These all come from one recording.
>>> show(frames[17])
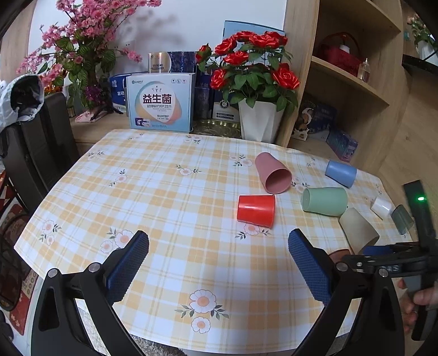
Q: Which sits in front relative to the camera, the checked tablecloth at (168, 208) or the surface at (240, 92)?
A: The checked tablecloth at (168, 208), it seems.
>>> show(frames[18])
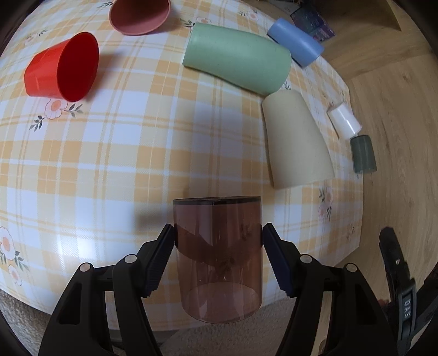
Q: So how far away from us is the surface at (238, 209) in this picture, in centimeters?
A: Around 9.3 cm.
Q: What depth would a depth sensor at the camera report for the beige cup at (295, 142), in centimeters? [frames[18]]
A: Around 14.8 cm.
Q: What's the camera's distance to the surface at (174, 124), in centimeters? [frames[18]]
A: The depth is 14.9 cm.
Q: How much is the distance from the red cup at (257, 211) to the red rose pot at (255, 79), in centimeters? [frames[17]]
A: 32.8 cm or so.
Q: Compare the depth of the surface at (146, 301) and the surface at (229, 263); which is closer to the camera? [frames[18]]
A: The surface at (229, 263) is closer to the camera.
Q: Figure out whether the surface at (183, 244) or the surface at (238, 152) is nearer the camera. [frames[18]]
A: The surface at (183, 244) is the nearer one.
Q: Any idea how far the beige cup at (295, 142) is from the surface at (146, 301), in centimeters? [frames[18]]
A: Around 21.4 cm.
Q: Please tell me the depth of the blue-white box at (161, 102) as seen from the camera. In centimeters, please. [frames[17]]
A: The blue-white box at (161, 102) sits about 60.5 cm away.
